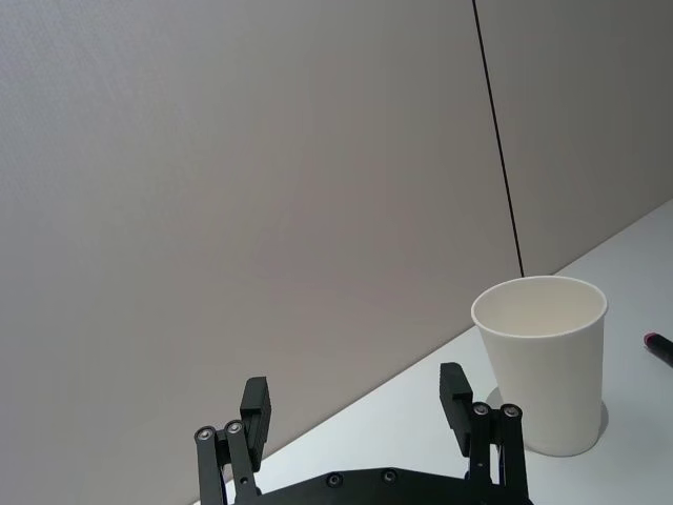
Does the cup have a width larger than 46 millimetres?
yes
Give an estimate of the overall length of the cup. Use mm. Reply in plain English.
The real-world length of the cup comes to approximately 133 millimetres.
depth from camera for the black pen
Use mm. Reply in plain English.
From the viewpoint of this photo, the black pen is 368 millimetres away.
